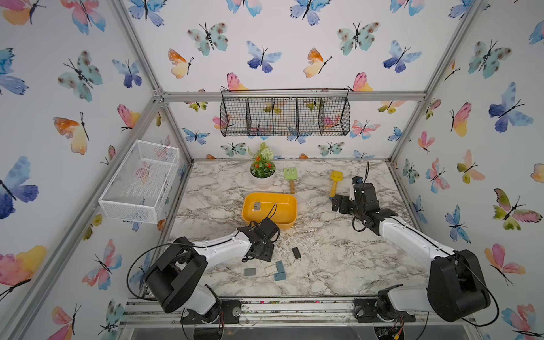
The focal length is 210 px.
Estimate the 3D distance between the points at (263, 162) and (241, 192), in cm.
21.2
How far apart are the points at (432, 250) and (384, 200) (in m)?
0.619
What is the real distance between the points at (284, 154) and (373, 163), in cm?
50.9
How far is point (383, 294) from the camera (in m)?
0.674
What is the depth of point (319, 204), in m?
1.049
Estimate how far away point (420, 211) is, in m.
1.038
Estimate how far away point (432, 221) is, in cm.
98.5
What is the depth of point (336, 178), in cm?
111.8
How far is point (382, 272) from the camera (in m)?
0.848
